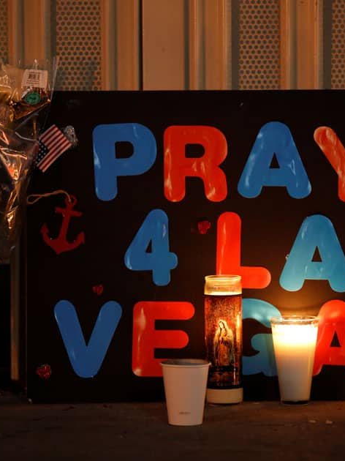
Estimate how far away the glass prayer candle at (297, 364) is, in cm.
335.7
